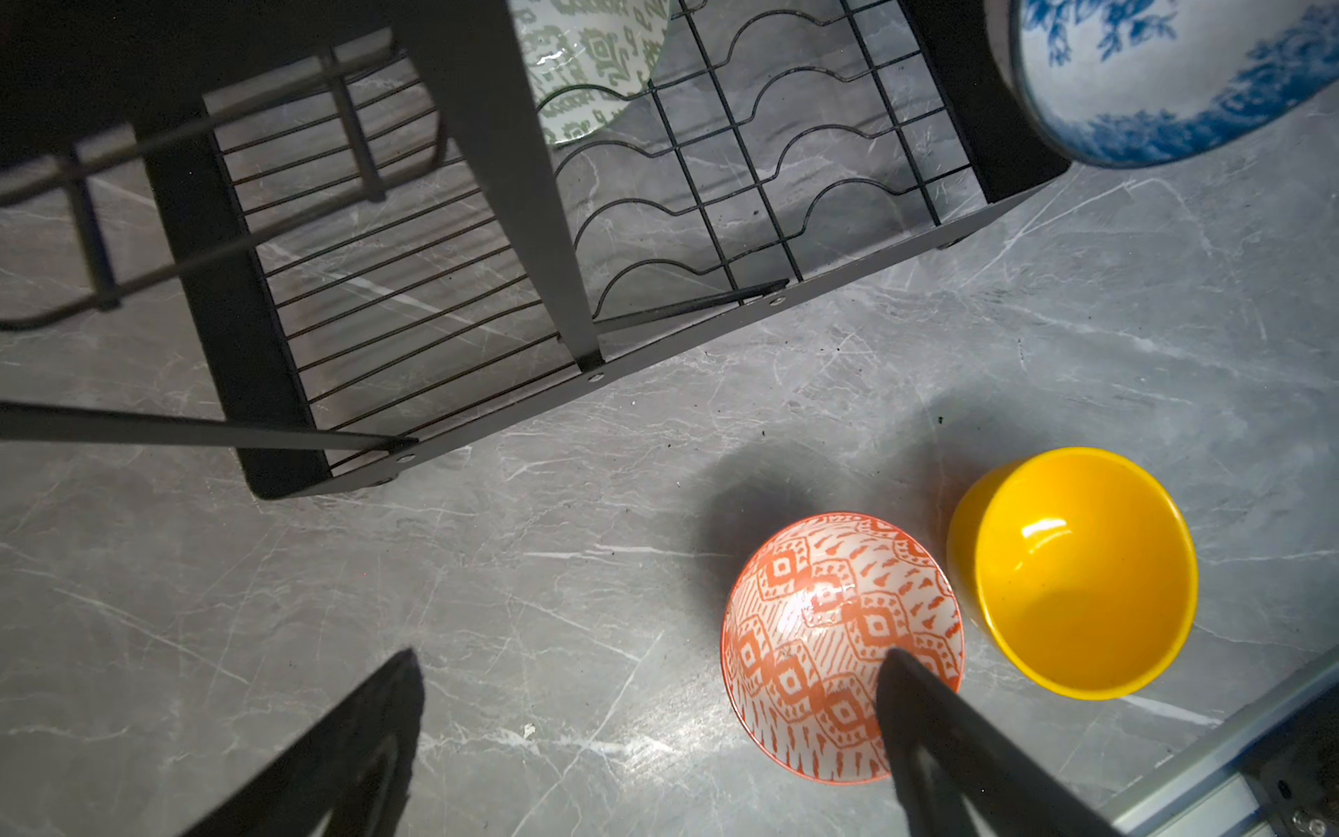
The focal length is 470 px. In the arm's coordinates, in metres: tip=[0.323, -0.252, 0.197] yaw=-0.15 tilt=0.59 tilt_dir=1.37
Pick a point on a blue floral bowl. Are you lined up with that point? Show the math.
Blue floral bowl: pixel (1141, 82)
Where the gripper would land: (637, 543)
Offset right in the picture ≈ 0.153 m
Offset up in the picture ≈ 0.148 m
Picture right, in the arm's axes = (cos(yaw), sin(yaw)) = (cos(-0.15), sin(-0.15)) = (0.989, -0.149)
Picture up, in the arm's axes = (-sin(yaw), cos(yaw)) = (0.149, 0.989)
Move = offset right × picture right + offset up × picture up = 0.153 × (0.989, -0.149) + 0.148 × (0.149, 0.989) = (0.173, 0.124) m
Goal = tip + move = (0.323, -0.252) + (0.173, 0.124) = (0.496, -0.128) m
Distance to move = √(0.173² + 0.124²) = 0.213 m
Lined up (within 0.02 m)? 0.213 ≥ 0.02, so no
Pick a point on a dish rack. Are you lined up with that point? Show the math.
Dish rack: pixel (425, 271)
Where the gripper would land: (637, 543)
Offset right in the picture ≈ -0.127 m
Offset up in the picture ≈ 0.151 m
Picture right, in the arm's axes = (cos(yaw), sin(yaw)) = (cos(-0.15), sin(-0.15)) = (0.989, -0.149)
Picture up, in the arm's axes = (-sin(yaw), cos(yaw)) = (0.149, 0.989)
Move = offset right × picture right + offset up × picture up = -0.127 × (0.989, -0.149) + 0.151 × (0.149, 0.989) = (-0.103, 0.168) m
Goal = tip + move = (0.323, -0.252) + (-0.103, 0.168) = (0.220, -0.084) m
Distance to move = √((-0.103)² + 0.168²) = 0.197 m
Lined up (within 0.02 m)? 0.197 ≥ 0.02, so no
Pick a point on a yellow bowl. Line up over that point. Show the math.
Yellow bowl: pixel (1071, 547)
Where the gripper would land: (637, 543)
Offset right in the picture ≈ 0.244 m
Offset up in the picture ≈ -0.002 m
Picture right, in the arm's axes = (cos(yaw), sin(yaw)) = (cos(-0.15), sin(-0.15)) = (0.989, -0.149)
Picture up, in the arm's axes = (-sin(yaw), cos(yaw)) = (0.149, 0.989)
Move = offset right × picture right + offset up × picture up = 0.244 × (0.989, -0.149) + (-0.002) × (0.149, 0.989) = (0.241, -0.038) m
Goal = tip + move = (0.323, -0.252) + (0.241, -0.038) = (0.564, -0.290) m
Distance to move = √(0.241² + (-0.038)²) = 0.244 m
Lined up before the move (within 0.02 m)? 0.244 ≥ 0.02, so no
